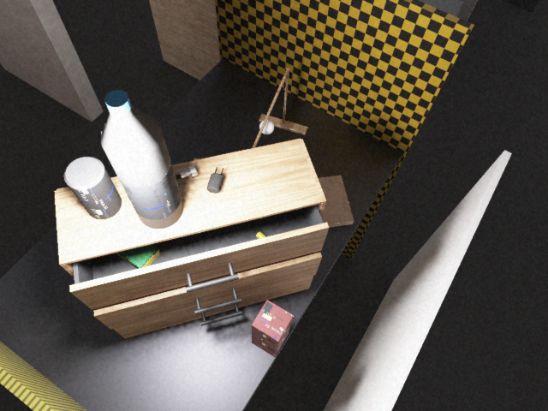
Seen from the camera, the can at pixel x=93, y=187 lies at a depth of 75 centimeters.
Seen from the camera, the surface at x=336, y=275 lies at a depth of 221 centimeters.
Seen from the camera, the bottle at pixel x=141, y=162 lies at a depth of 65 centimeters.
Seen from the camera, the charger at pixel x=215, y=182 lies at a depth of 87 centimeters.
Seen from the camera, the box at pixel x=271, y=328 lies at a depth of 96 centimeters.
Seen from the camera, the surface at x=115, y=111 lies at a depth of 59 centimeters.
